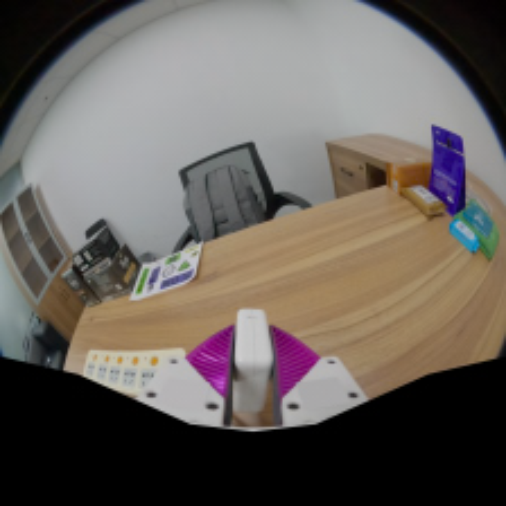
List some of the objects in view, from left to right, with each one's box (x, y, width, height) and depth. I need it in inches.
black box: [72, 226, 48, 47]; 13.8 in
black box: [84, 244, 56, 59]; 15.1 in
cream card with orange dots: [84, 348, 101, 50]; 8.0 in
white printed booklet: [131, 244, 72, 56]; 17.0 in
black office chair: [174, 142, 138, 111]; 34.8 in
gray backpack: [183, 165, 81, 77]; 31.5 in
wooden cabinet: [325, 133, 104, 66]; 29.1 in

